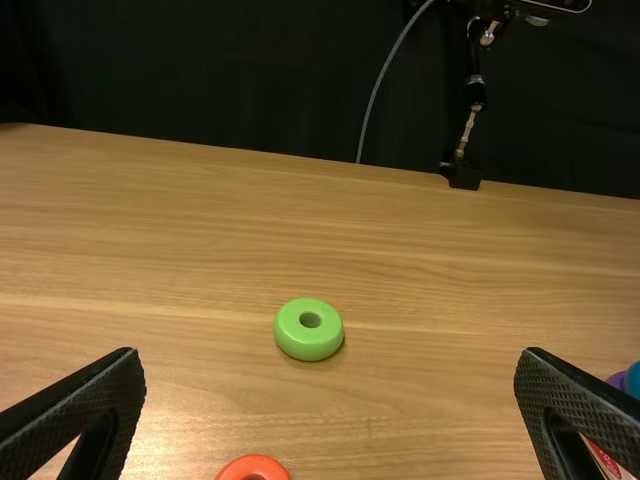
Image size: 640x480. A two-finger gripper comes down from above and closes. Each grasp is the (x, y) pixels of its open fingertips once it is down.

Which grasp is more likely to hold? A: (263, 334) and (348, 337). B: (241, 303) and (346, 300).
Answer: A

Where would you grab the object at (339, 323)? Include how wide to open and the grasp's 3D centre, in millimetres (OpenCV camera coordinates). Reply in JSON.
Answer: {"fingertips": [[259, 326], [355, 343]], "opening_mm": 74, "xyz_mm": [-12, 73, 297]}

